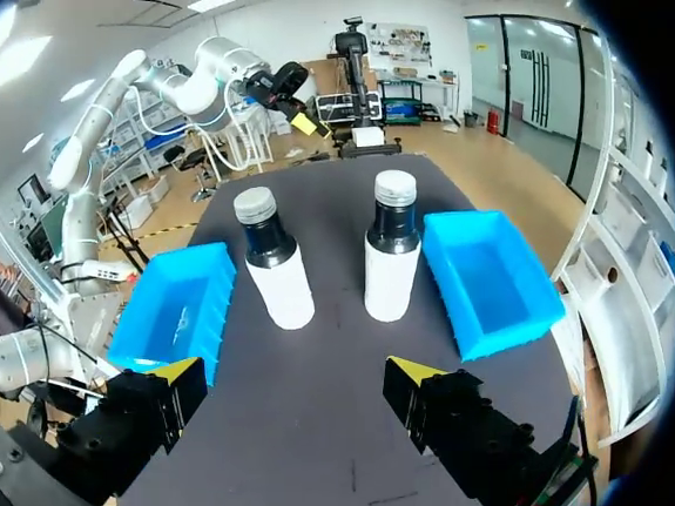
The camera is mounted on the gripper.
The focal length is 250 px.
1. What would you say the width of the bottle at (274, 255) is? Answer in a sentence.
The bottle at (274, 255) has a width of 58mm.
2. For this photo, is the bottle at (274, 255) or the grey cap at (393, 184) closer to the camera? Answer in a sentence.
Looking at the bottle at (274, 255) and the grey cap at (393, 184), what sits nearer the lens is the grey cap.
